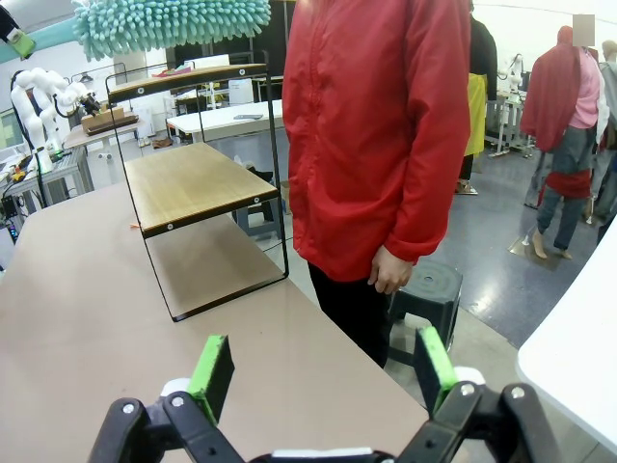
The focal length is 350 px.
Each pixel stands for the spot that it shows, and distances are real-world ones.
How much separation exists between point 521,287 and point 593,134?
1.047 metres

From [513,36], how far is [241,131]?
5424 millimetres

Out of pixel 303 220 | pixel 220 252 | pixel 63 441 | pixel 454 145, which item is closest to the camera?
pixel 63 441

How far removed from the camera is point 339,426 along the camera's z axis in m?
0.347

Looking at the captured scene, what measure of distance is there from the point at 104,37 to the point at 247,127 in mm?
1545

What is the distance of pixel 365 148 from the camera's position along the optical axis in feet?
1.992

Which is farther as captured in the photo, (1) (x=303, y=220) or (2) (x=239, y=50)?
(2) (x=239, y=50)

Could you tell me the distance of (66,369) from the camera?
1.322 ft

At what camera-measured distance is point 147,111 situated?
5.094 meters

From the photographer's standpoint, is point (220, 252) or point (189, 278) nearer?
point (189, 278)

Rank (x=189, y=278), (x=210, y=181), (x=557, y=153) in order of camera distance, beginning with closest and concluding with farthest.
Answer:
1. (x=210, y=181)
2. (x=189, y=278)
3. (x=557, y=153)

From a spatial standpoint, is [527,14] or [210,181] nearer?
[210,181]

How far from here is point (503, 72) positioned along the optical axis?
150.32 inches

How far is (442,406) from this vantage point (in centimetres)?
8.7

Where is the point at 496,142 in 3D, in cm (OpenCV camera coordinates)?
(260.3, -135.9, 419.9)

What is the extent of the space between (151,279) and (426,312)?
0.987 m

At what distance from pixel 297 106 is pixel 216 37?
30.7 cm

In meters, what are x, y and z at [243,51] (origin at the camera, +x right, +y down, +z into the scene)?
(-1.521, -4.344, 7.084)

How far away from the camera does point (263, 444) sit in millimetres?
331

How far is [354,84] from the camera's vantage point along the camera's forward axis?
1.828ft

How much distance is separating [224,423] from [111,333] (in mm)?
258

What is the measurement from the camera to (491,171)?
3.453 metres

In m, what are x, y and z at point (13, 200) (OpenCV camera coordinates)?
(-2.060, -0.279, 1.763)
